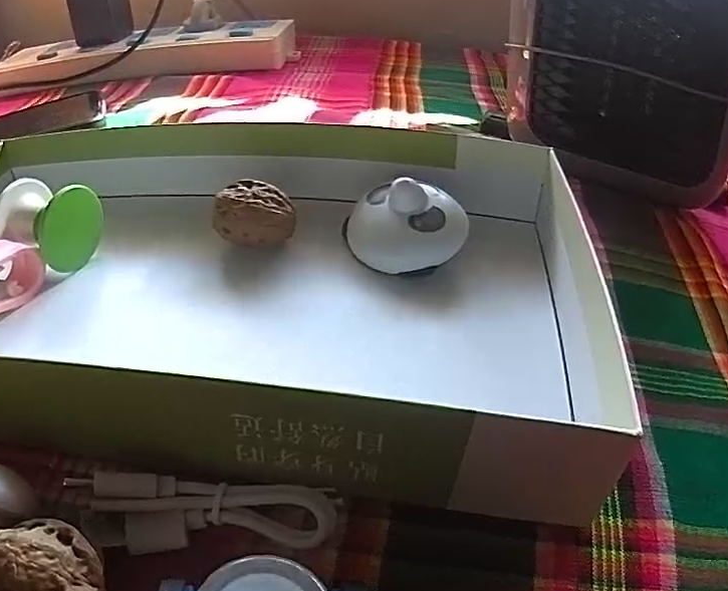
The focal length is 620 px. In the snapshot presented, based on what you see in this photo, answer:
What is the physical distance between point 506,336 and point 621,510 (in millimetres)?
67

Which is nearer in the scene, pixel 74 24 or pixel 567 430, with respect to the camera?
pixel 567 430

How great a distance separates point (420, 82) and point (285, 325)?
28.1 cm

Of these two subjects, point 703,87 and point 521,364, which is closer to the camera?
point 521,364

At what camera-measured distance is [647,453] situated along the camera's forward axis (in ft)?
0.525

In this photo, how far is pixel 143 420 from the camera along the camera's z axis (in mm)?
130

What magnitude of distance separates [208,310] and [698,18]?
24.2cm

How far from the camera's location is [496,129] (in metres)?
0.337

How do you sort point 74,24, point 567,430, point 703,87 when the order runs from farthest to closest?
1. point 74,24
2. point 703,87
3. point 567,430

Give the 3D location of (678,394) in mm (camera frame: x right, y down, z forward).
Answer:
(102, 26, 180)

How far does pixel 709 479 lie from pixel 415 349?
0.097 meters

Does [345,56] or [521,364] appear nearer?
[521,364]

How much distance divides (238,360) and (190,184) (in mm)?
107

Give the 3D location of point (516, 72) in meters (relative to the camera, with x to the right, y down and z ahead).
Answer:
(0.077, -0.111, 0.285)

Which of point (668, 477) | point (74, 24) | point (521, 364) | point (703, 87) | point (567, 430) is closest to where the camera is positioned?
point (567, 430)

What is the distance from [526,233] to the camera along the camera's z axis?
24.3 centimetres

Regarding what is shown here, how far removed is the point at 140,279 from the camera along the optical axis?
21.1 centimetres

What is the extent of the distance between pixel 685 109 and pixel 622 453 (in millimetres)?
199

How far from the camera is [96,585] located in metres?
0.104

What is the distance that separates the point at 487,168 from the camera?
238mm

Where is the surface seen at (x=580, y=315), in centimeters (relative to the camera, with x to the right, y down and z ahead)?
(6.4, 0.3, 17.5)

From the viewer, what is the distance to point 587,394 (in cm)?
15.6

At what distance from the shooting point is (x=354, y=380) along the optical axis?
6.84 inches
